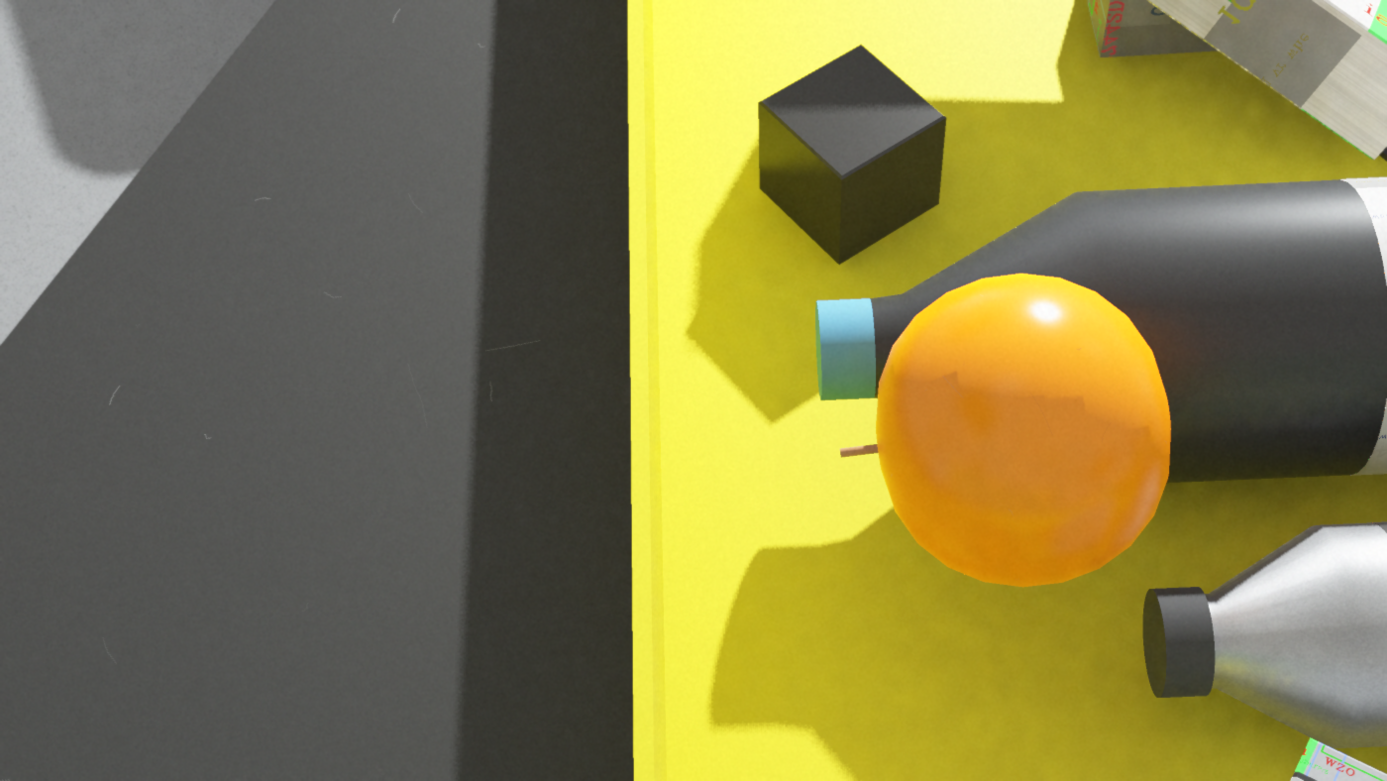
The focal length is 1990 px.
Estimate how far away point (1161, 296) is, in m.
0.551
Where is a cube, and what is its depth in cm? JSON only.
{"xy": [850, 153], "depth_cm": 64.3}
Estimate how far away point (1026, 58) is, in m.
0.727
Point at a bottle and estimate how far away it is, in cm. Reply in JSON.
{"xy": [1211, 310], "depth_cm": 55.0}
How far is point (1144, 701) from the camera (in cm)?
57.1
